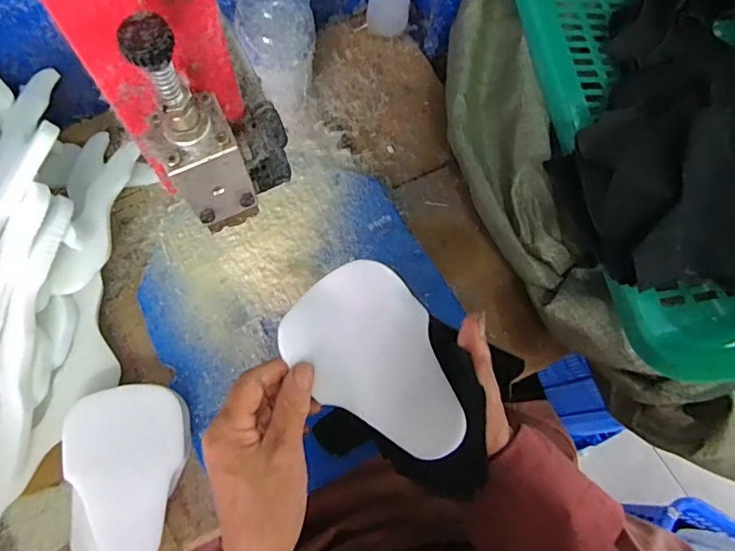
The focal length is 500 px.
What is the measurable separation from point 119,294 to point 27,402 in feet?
0.440

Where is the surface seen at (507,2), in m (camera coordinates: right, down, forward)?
(0.146, -0.290, 0.536)

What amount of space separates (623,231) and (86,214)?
48.4 cm

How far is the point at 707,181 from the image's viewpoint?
0.430 metres

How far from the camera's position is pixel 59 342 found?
0.448m

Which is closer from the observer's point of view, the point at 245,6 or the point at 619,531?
the point at 619,531

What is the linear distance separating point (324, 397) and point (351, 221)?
24.4cm

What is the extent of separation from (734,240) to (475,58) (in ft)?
0.944

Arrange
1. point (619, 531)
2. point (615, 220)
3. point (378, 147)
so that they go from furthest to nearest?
point (378, 147), point (615, 220), point (619, 531)

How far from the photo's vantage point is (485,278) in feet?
1.757

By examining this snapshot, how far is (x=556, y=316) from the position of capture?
486 millimetres

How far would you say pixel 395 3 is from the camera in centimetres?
58.9

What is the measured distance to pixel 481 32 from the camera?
1.753 feet

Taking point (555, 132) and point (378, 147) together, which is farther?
point (378, 147)

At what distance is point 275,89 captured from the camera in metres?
0.551

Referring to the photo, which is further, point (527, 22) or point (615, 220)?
point (527, 22)

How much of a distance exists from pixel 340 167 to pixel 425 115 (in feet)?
0.404

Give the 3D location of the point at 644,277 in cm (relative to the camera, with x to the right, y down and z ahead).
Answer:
(21.9, 0.1, 42.6)

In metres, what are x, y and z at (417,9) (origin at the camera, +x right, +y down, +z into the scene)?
(0.063, -0.345, 0.641)

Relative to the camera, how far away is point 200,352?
19.35 inches

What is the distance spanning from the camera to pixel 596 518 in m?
0.379

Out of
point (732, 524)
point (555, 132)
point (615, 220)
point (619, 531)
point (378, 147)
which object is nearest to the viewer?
point (619, 531)

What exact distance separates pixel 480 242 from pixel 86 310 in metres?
0.414
